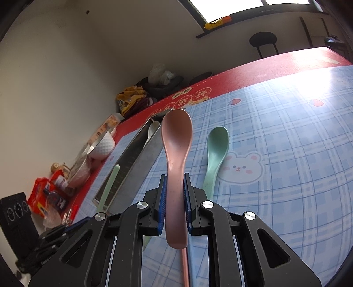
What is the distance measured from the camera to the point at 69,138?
2.323 ft

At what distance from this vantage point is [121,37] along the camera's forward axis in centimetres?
96.8

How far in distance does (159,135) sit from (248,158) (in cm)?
19.3

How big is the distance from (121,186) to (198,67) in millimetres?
1181

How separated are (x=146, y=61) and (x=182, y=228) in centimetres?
141.4

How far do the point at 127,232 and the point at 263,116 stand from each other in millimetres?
236

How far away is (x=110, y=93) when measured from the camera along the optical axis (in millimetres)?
1024

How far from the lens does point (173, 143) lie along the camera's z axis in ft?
0.463

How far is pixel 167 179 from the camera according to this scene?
113 millimetres

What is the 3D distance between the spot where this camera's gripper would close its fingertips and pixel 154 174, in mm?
135

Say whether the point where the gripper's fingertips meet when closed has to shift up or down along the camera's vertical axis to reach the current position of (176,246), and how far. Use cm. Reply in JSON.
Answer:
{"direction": "down", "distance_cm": 4.0}

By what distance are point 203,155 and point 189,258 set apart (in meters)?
0.153

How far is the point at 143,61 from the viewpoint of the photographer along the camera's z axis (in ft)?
3.747

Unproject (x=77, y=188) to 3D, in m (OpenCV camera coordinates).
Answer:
(-0.447, 0.188, 0.490)

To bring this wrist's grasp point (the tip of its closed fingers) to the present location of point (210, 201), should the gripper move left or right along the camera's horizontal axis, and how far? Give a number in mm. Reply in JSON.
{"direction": "right", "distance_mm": 22}

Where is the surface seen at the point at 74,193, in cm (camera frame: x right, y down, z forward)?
(-47.4, 22.4, 49.7)

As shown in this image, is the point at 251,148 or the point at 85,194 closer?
the point at 251,148

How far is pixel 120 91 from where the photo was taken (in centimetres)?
111.3

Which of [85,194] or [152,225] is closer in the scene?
[152,225]

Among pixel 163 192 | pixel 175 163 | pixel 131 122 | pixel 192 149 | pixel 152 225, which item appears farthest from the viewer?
pixel 131 122

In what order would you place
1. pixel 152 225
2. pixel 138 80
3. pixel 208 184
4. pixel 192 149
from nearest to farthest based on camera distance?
pixel 152 225, pixel 208 184, pixel 192 149, pixel 138 80

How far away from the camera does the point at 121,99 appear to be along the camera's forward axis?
3.447 ft

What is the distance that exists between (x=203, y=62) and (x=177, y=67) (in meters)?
0.253

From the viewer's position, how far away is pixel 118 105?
1.079 meters

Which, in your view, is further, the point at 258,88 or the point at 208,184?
the point at 258,88

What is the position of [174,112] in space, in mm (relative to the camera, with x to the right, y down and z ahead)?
(0, -41, 158)

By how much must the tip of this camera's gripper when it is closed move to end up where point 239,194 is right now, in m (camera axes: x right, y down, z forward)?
(0.073, 0.017, 0.006)
